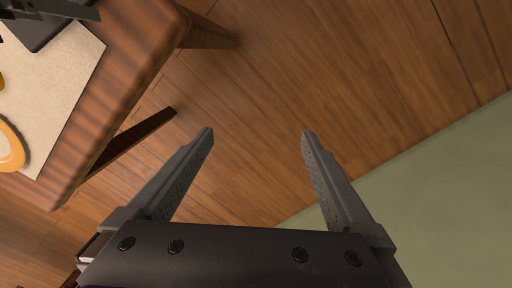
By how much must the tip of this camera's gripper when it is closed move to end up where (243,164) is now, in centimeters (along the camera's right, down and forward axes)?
(-9.6, 16.3, 121.1)

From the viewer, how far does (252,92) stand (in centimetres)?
112.6

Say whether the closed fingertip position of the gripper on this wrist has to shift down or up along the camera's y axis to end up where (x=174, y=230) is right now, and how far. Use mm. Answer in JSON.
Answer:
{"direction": "down", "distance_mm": 35}

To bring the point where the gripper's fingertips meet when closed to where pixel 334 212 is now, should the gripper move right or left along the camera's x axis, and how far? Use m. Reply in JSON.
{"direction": "right", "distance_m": 0.036}

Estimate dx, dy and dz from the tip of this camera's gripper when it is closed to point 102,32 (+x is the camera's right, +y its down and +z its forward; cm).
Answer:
(-26.2, -18.3, 13.9)

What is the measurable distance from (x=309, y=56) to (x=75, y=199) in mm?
2297

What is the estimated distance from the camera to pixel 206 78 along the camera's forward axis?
110.3cm

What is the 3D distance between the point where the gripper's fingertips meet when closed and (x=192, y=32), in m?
0.37

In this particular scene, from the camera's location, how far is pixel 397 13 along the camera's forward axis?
90.7 centimetres

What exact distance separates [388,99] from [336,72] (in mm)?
373

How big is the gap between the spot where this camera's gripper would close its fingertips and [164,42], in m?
0.27

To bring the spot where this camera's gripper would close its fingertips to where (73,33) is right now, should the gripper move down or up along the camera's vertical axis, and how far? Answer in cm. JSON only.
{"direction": "up", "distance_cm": 18.0}

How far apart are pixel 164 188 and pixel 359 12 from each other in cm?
121.4

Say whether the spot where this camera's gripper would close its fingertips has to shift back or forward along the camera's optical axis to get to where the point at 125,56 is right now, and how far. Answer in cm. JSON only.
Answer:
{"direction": "forward", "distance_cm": 15.5}

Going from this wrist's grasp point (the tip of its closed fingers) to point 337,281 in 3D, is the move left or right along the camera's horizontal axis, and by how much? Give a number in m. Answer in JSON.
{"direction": "right", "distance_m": 0.020}

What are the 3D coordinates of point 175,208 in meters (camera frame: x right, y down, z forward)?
(-0.044, 0.035, 0.098)

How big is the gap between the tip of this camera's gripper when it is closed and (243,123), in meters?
1.07

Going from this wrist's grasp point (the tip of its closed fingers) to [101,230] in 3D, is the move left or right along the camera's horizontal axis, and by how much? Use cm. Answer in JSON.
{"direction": "left", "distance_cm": 6.0}

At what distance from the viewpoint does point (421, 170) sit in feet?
3.58

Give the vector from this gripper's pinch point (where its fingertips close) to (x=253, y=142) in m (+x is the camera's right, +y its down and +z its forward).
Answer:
(-0.019, -0.004, 1.119)
